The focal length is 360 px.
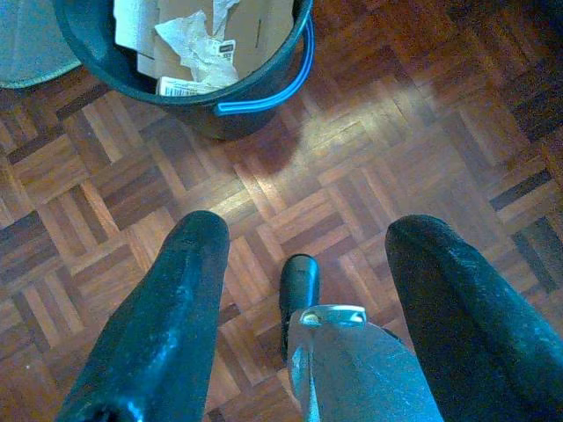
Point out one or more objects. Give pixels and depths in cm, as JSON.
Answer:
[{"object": "parquet floor", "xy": [369, 158], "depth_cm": 65.6}]

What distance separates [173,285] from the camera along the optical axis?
0.064m

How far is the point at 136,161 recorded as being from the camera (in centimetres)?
68.1

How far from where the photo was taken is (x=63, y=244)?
0.676 meters

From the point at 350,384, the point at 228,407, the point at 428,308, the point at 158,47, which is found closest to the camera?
the point at 428,308

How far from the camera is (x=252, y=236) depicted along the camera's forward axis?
26.01 inches

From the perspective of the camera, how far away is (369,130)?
659 millimetres

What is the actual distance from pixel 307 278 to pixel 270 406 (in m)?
0.250

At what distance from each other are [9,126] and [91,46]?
421 mm

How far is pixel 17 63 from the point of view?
0.618m

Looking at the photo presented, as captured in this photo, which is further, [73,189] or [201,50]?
[73,189]

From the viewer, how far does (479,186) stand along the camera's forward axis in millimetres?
648

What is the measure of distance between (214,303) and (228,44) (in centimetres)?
52.2

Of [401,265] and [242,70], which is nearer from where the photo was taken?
[401,265]

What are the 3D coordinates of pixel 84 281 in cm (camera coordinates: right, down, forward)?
(-37.9, 13.5, 67.0)

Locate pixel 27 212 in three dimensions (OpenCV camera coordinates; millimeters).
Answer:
(-499, 2, 686)

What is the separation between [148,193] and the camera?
0.676 m

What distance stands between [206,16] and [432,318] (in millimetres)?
574
